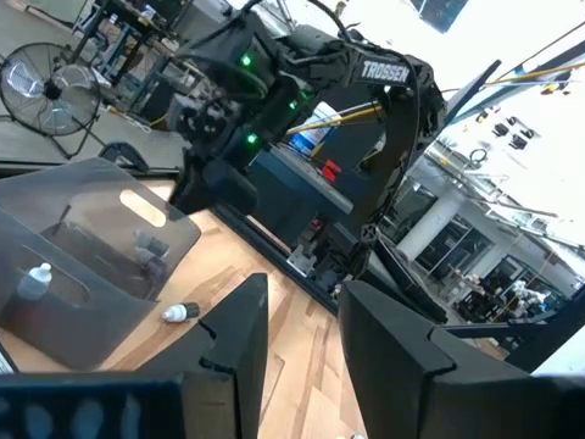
### What's the difference between how far the point at column 510, row 160 is and how far the point at column 296, row 195 is from the camera? Answer in a sentence.
The gap is 270.9 centimetres.

### Compare the depth of the point at column 455, row 248 and the point at column 371, row 132; which is closer to the camera? Answer in a sentence.
The point at column 371, row 132 is the nearer one.

### Compared with the point at column 344, row 321, is the point at column 67, row 322 closer to the camera?
No

### what is distance of the point at column 27, row 298 to the camera
Tell me briefly.
About 25.4 centimetres.

